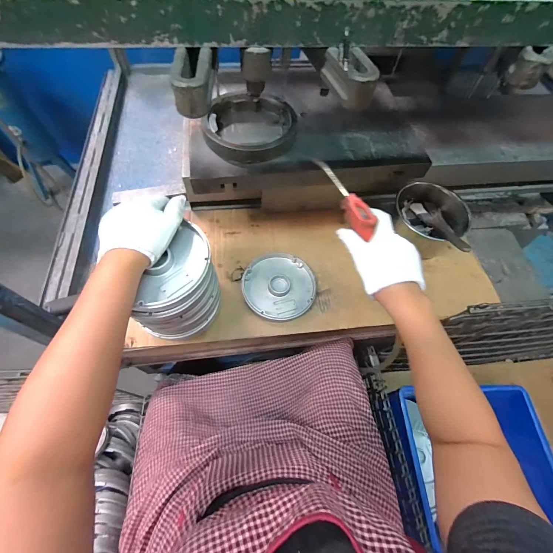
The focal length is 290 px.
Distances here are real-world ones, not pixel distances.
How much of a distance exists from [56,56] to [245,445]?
1.82m

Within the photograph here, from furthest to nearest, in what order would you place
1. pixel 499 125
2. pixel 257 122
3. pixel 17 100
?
pixel 17 100 → pixel 499 125 → pixel 257 122

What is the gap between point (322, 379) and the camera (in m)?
0.62

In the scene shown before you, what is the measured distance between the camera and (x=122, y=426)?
2.625 feet

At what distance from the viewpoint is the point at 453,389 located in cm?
35.2

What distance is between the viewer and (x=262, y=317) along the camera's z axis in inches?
20.74

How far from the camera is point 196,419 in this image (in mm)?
627

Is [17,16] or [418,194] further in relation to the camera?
[418,194]

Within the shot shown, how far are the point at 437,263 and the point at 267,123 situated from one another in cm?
45.2

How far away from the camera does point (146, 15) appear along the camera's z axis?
0.23 m

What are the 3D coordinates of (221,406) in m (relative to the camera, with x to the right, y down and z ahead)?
(-0.127, 0.303, 0.670)

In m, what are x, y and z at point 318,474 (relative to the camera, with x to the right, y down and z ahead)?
(0.068, 0.321, 0.464)

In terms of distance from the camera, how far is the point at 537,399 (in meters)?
1.29

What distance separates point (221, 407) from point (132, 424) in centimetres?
33.8

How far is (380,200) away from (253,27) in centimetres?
48.3

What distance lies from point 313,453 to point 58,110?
1875 mm

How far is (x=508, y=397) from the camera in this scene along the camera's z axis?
0.95 meters

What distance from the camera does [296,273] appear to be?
579mm

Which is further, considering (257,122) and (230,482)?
(257,122)

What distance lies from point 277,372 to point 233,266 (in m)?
0.29

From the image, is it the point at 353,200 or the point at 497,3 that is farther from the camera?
the point at 353,200

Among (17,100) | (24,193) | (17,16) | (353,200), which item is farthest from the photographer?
(24,193)

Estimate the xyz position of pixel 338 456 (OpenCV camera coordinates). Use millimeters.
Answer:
(107, 313, 499)
